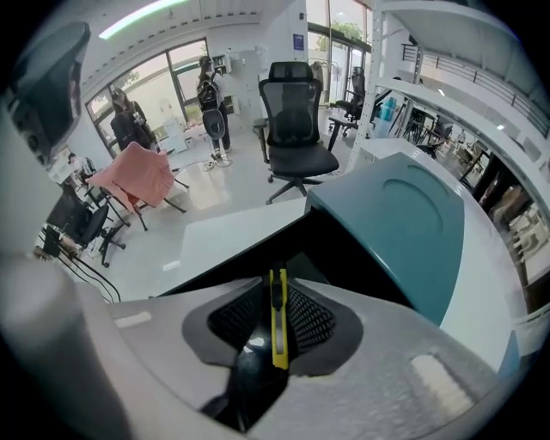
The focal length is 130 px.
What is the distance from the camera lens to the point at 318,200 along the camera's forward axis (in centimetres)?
11.1

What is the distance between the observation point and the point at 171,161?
232.9 centimetres

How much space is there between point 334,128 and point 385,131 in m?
2.840

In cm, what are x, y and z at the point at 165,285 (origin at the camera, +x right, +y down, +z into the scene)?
(-100.3, 63.7, 87.1)

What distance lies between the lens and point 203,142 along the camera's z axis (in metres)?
2.680

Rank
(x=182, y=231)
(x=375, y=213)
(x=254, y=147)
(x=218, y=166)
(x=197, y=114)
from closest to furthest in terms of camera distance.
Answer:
(x=375, y=213), (x=182, y=231), (x=218, y=166), (x=254, y=147), (x=197, y=114)

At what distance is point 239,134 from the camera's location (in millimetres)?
2644

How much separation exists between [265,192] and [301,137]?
661mm

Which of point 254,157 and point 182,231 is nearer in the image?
point 182,231

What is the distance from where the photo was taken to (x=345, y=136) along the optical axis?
1.637m

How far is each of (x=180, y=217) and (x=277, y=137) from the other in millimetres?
1335

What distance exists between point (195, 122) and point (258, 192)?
3.030m

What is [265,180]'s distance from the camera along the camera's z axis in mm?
1523

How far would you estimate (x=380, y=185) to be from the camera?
114 millimetres

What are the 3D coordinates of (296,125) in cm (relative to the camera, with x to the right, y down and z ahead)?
(17.0, -76.0, 95.8)

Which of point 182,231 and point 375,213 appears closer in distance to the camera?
point 375,213

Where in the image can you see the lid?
(412,223)

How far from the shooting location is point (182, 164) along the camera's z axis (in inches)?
82.93
